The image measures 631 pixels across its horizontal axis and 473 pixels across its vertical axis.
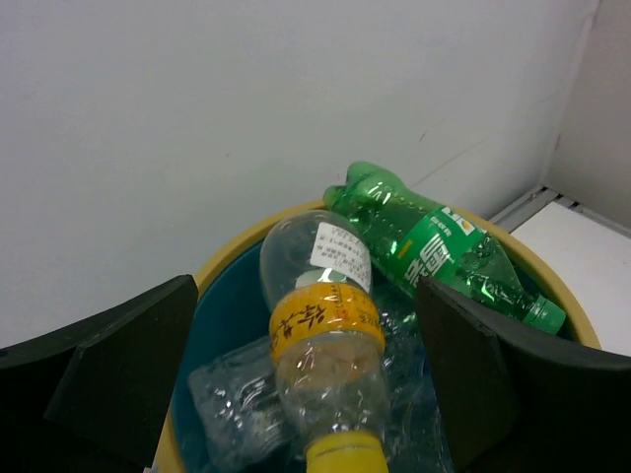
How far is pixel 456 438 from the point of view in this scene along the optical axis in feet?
0.35

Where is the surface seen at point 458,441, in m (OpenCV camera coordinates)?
(0.038, 0.056, 0.105)

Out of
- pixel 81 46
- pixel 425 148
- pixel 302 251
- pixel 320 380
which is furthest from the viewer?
pixel 425 148

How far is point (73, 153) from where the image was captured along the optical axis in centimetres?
26.2

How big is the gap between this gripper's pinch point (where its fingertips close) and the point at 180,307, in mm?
45

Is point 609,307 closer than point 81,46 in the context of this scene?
No

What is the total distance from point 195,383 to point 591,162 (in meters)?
0.72

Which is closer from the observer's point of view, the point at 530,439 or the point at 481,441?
the point at 530,439

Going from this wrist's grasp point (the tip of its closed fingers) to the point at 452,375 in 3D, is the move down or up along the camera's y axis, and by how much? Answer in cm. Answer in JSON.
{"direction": "down", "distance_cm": 2.1}

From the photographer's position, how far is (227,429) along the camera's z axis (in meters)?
0.20

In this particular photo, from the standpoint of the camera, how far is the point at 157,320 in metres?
0.12

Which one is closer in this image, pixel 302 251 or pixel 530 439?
pixel 530 439

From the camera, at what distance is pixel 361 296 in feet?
0.61

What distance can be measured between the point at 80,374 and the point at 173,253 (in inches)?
11.15

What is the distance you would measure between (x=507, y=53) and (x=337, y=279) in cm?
44.5

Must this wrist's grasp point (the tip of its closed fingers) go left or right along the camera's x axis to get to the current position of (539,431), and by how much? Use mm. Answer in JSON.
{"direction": "right", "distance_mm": 45}

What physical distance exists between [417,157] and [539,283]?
0.939ft

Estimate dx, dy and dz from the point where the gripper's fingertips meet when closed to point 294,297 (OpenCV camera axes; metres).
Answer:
(-0.005, 0.010, 0.035)

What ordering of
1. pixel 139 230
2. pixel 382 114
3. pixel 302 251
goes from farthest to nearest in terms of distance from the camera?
pixel 382 114, pixel 139 230, pixel 302 251

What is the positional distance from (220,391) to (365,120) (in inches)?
11.68

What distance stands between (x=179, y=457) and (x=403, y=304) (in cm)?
15.3

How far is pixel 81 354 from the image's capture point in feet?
0.26

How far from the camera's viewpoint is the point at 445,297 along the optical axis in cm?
11.7

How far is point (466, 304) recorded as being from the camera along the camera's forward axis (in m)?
0.11

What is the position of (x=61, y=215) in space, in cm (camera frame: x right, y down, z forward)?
(-18.7, -1.6, 27.8)

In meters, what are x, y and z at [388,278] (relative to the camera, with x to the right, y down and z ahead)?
(0.044, 0.026, 0.246)

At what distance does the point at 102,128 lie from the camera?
264 mm
